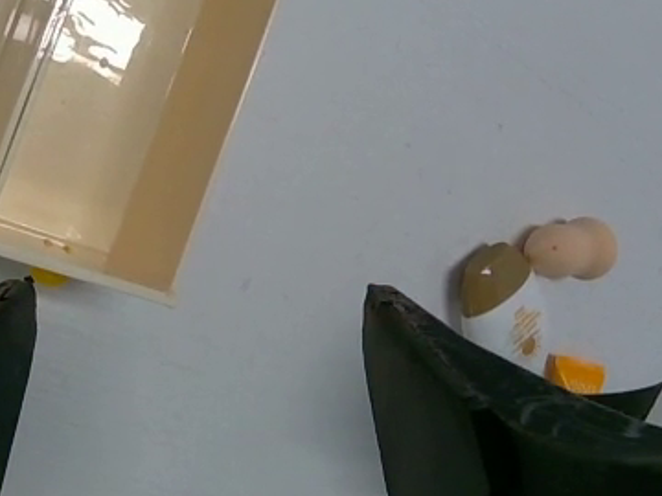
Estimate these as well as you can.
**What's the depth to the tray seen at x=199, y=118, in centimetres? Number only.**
29.0

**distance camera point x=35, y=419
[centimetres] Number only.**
31.1

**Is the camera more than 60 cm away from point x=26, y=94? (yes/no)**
No.

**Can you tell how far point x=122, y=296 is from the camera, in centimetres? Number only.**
32.5

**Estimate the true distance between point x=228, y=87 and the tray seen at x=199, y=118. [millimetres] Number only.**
22

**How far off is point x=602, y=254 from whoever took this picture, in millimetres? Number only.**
463

